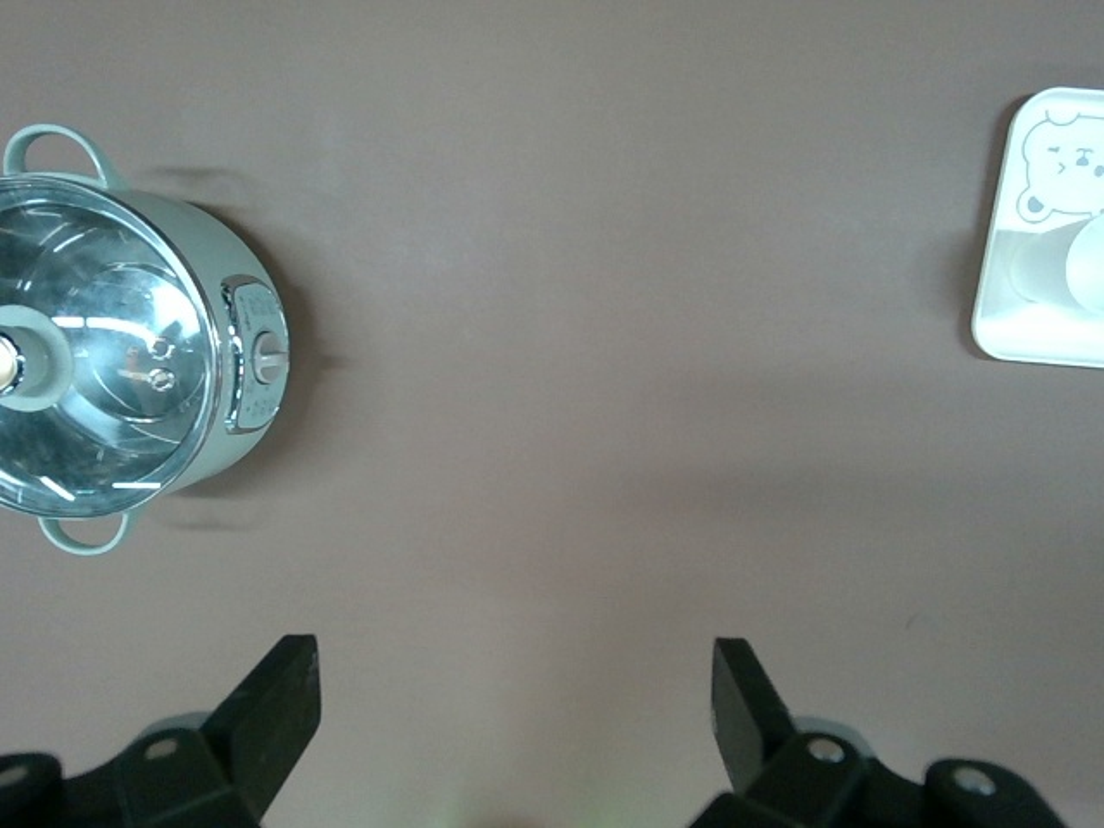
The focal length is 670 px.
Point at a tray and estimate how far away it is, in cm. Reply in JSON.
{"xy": [1015, 321], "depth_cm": 57.1}
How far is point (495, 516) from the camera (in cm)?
62.4
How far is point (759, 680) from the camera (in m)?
0.13
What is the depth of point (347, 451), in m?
0.61
